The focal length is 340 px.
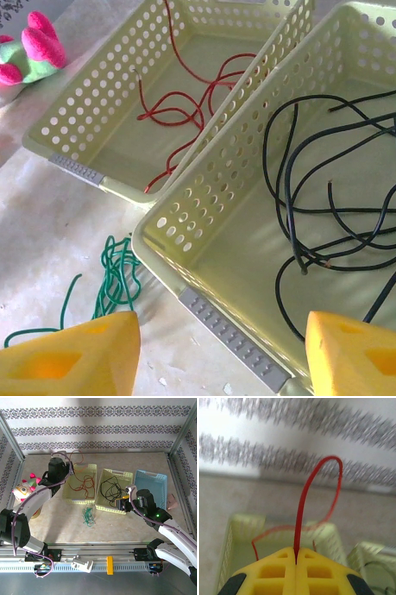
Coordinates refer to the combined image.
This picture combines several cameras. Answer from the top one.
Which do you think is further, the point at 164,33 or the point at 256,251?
the point at 164,33

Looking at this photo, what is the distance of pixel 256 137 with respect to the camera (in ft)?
0.976

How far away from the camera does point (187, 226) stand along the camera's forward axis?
0.289 meters

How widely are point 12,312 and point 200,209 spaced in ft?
0.779

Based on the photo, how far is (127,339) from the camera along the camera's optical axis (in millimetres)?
83

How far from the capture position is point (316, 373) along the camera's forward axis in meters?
0.084

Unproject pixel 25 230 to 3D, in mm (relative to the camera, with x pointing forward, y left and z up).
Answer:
(420, 207, -40)

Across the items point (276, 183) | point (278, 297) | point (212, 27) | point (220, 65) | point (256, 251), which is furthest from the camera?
point (212, 27)

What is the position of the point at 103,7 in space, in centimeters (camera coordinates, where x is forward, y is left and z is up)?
(65.5, 17.8, 36.2)

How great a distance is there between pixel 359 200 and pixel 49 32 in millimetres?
548

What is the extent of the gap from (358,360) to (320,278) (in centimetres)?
21.3

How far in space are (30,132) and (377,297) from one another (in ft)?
1.205

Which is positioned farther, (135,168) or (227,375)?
(135,168)

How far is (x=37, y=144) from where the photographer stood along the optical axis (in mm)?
355

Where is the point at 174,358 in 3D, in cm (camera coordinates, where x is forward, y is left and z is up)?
(27.8, 1.9, -13.2)

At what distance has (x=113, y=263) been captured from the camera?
1.118 ft

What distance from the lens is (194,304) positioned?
8.12 inches

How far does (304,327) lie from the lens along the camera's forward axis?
0.821ft

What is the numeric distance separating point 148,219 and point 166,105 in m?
0.229

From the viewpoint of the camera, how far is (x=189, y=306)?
0.207m

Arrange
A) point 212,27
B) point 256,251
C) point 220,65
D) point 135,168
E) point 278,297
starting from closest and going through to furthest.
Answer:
point 278,297
point 256,251
point 135,168
point 220,65
point 212,27

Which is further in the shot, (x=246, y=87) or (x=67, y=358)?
(x=246, y=87)

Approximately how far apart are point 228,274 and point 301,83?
0.613 feet
